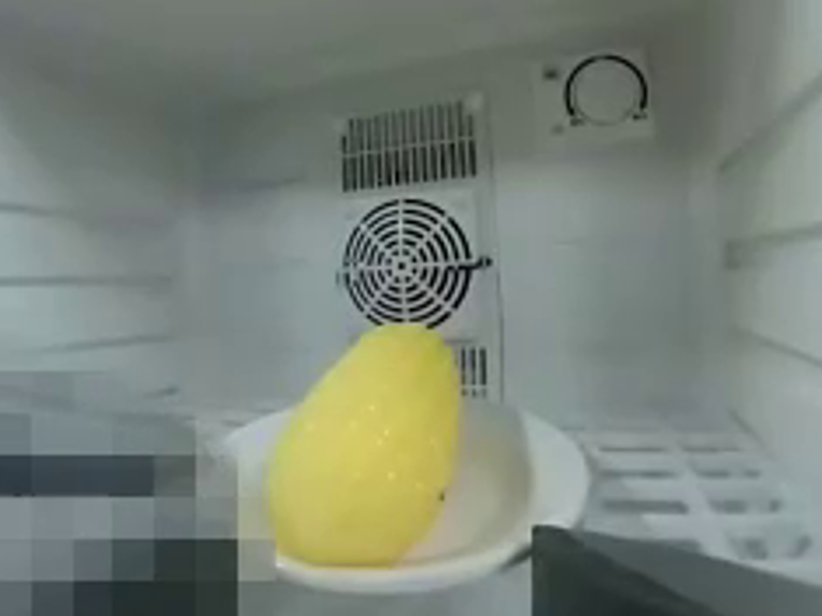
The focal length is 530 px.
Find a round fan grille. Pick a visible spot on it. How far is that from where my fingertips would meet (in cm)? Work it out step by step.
Where the fingertips would meet: pixel (344, 510), depth: about 10.7 cm
Round fan grille: pixel (407, 260), depth: about 30.4 cm
Forward = object depth - fingertip depth = 30.4 - 10.7 = 19.7 cm
Right of the fingertips: about 2.4 cm
Down from the fingertips: about -5.3 cm
Distance = sqrt(forward^2 + right^2 + down^2) = sqrt(19.7^2 + 2.4^2 + (-5.3)^2) = 20.5 cm
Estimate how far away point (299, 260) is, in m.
0.346
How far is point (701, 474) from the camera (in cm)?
16.9
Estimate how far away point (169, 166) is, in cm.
36.1
